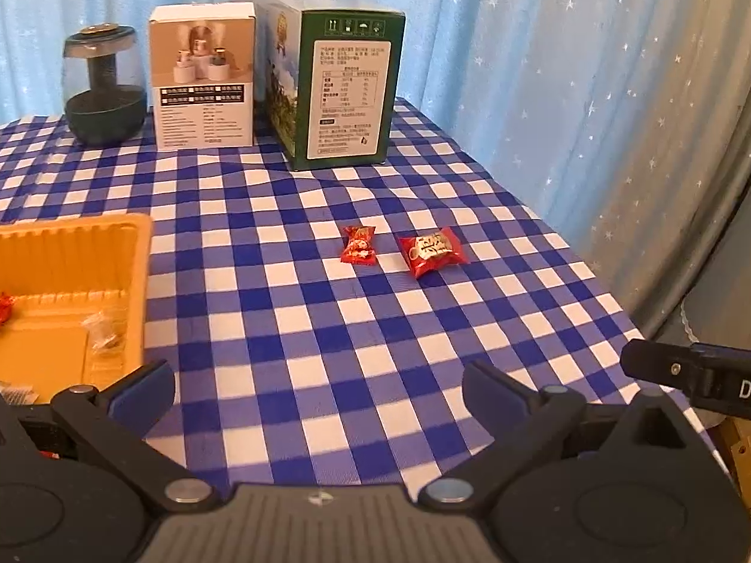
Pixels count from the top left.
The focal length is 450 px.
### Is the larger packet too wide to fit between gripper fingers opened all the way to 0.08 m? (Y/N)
N

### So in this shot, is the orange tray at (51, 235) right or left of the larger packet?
left

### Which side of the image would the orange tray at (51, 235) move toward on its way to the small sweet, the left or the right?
right

